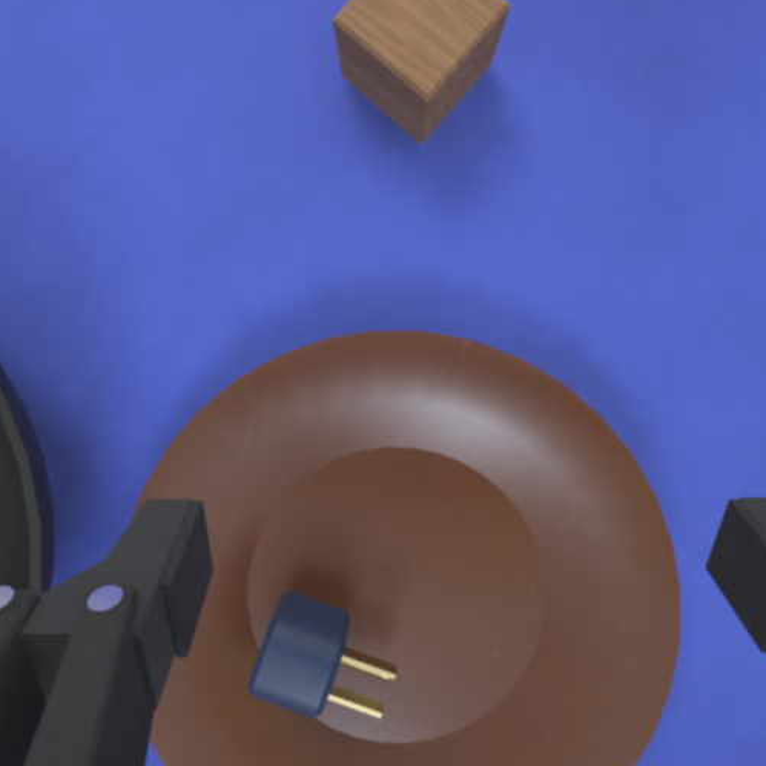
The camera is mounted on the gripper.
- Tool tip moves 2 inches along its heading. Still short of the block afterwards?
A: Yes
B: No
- A
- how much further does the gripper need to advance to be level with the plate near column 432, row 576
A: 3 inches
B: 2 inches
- A
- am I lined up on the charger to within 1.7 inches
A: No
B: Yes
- A
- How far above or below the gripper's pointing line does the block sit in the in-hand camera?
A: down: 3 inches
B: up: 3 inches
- B
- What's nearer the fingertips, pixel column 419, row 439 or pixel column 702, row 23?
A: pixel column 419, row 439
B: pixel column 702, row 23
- A
